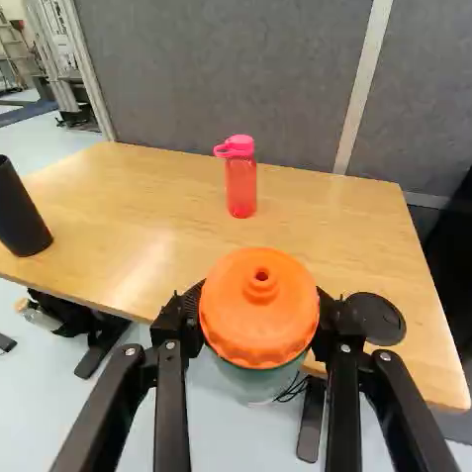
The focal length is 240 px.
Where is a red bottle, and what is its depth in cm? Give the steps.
Pixel: (240, 188)
Edges: (232, 136), (240, 217)
Size in the image = √((240 - 232)² + (217 - 136)²) = 81 px
Real size ≈ 17.5 cm
Depth = focal length · real size / size in the image = 240 · 17.5 / 81 = 51.9 cm
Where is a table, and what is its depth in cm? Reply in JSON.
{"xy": [347, 225], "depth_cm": 55.6}
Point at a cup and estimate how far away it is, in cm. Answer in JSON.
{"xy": [6, 209], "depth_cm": 37.3}
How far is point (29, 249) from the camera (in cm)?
43.7
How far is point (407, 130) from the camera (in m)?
0.650
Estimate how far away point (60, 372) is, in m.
0.923
